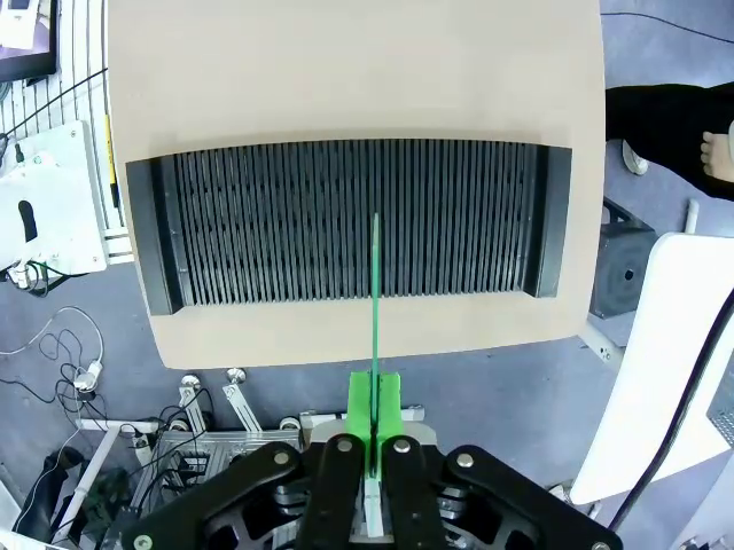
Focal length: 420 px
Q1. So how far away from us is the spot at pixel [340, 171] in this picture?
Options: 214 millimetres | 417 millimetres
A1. 417 millimetres

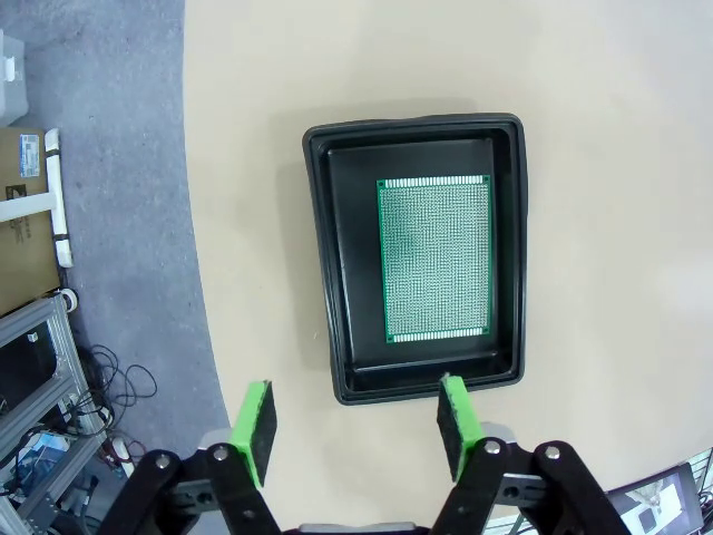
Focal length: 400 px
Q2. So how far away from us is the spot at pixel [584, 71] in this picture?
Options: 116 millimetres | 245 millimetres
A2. 245 millimetres

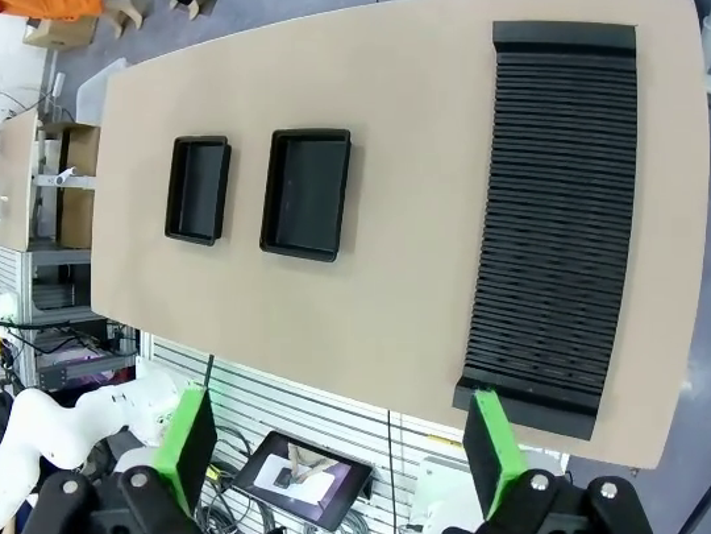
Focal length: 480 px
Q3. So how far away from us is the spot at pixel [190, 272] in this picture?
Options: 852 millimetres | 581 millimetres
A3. 852 millimetres

